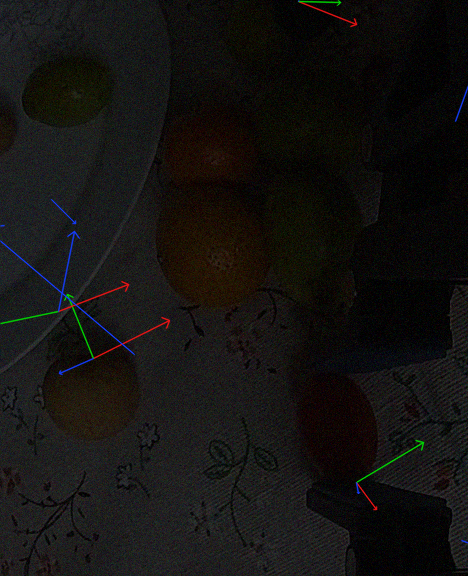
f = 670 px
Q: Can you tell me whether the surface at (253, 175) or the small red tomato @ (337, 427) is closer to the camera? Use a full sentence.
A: Comparing how far the surface at (253, 175) and the small red tomato @ (337, 427) are from the camera, the nearer is the small red tomato @ (337, 427).
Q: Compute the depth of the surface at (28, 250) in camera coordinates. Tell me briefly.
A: The surface at (28, 250) is at a depth of 24.5cm.
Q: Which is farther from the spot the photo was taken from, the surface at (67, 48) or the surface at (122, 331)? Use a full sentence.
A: For the surface at (67, 48) versus the surface at (122, 331), the deeper object is the surface at (67, 48).
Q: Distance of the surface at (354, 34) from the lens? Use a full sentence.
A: From the viewpoint of this photo, the surface at (354, 34) is 20.1cm away.
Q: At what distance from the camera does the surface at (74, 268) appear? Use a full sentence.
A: Along the camera's viewing axis, the surface at (74, 268) is 21.7cm out.
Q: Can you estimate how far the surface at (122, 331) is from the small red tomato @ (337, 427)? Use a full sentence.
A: The distance separating the small red tomato @ (337, 427) and the surface at (122, 331) is roughly 8.6cm.
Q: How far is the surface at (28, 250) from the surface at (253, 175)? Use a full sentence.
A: distance from the surface at (28, 250) to the surface at (253, 175) is roughly 9.8cm
